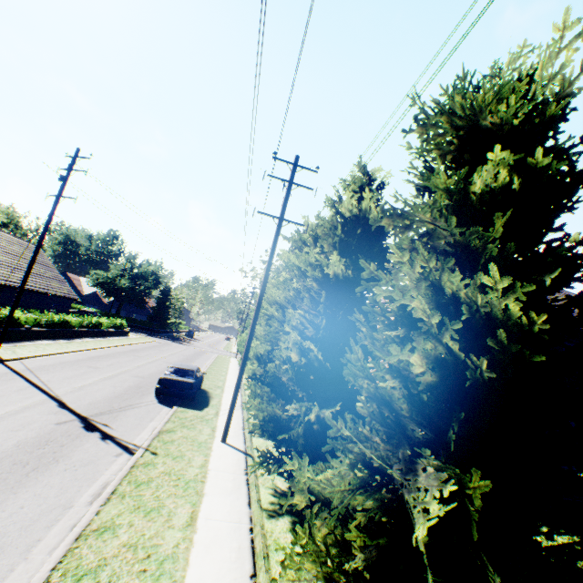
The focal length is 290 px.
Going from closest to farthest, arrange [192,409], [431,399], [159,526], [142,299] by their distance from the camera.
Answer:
[431,399]
[159,526]
[192,409]
[142,299]

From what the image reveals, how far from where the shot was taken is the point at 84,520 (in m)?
5.40

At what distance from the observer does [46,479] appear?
6.46 meters

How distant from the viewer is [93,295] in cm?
6241

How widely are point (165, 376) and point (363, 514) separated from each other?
522 inches

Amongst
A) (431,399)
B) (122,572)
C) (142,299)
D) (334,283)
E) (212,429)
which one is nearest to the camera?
(431,399)

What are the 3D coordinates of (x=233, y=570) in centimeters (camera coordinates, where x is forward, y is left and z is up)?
(509, 101, -488)

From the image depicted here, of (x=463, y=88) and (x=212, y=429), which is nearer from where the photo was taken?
(x=463, y=88)

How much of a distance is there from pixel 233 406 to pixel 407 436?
833cm

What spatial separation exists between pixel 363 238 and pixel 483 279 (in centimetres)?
693

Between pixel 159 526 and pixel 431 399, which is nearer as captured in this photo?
pixel 431 399

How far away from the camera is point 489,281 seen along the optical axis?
2.92 meters

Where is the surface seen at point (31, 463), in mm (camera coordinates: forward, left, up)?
(6902, 6158, -4066)

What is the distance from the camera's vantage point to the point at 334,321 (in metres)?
8.98

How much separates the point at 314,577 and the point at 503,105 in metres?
6.53

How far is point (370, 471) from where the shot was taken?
325 centimetres

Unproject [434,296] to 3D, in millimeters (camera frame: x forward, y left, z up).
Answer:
(3377, -1652, -58)

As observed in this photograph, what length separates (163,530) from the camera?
562cm

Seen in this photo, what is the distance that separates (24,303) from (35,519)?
83.5 ft

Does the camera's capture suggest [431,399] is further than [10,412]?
No

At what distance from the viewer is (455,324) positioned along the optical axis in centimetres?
273

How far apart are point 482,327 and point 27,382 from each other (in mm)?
16448

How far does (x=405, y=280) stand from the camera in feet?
12.7
